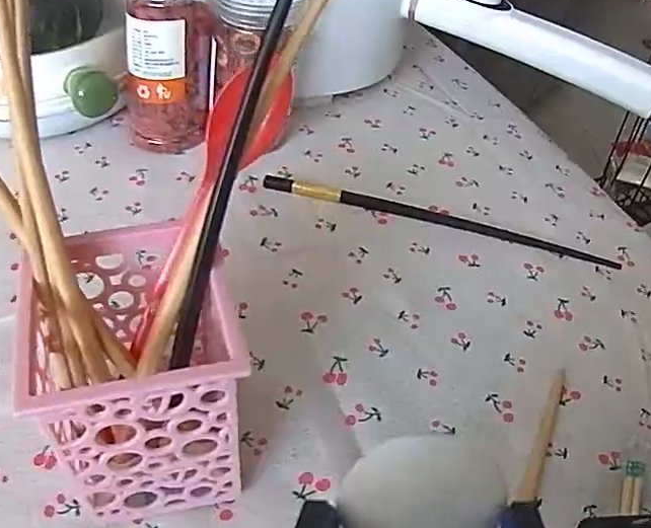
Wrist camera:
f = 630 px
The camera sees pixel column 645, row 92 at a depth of 40.4 centimetres.
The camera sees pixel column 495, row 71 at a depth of 82.7 centimetres.
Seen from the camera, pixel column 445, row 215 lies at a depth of 41.5 centimetres.
